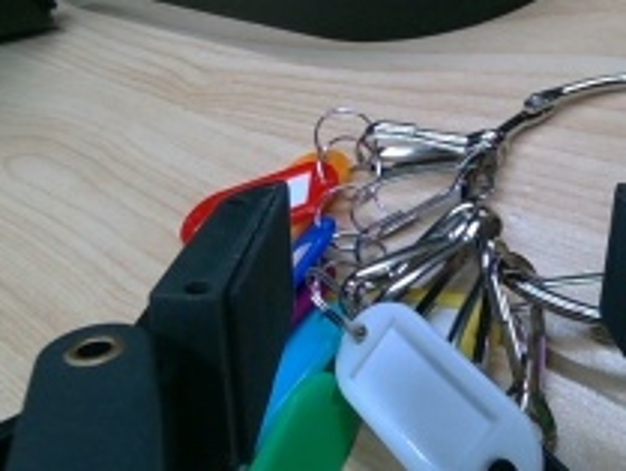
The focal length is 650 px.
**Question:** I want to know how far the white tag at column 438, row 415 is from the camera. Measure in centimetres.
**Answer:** about 11.2 centimetres

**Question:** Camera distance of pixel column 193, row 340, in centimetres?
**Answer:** about 7.3 centimetres

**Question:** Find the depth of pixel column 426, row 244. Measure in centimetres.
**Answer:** about 14.4 centimetres

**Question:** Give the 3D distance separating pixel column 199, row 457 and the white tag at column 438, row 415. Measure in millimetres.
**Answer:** about 51 millimetres

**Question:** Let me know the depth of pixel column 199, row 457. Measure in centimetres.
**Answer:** about 7.5 centimetres

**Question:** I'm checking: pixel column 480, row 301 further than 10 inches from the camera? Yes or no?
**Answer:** no

